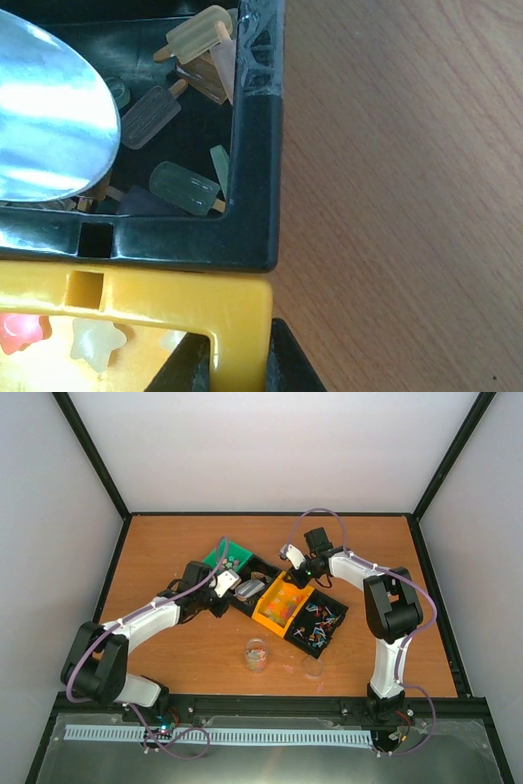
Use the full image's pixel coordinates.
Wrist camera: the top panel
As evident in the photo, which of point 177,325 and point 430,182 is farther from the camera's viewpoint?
point 430,182

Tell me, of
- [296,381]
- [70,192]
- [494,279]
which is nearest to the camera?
[296,381]

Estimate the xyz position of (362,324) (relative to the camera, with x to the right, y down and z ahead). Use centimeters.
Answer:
(3.5, 4.5, 14.3)

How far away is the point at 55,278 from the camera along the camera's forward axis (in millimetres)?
75

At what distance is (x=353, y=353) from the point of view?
14.1 centimetres

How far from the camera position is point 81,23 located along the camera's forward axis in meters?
0.174

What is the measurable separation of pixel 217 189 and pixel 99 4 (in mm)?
96

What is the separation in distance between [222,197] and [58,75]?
6.8 centimetres

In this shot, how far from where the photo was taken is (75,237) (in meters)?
0.075

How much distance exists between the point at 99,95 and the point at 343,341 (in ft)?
0.385

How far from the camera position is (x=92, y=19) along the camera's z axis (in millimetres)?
173

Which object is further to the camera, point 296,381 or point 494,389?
point 494,389

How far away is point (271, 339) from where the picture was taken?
79 millimetres

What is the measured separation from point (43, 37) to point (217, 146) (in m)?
0.067

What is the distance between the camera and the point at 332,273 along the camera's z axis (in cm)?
14.8

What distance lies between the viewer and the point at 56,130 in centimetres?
12.3

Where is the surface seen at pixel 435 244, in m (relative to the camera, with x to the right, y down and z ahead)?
(0.062, 0.017, 0.147)
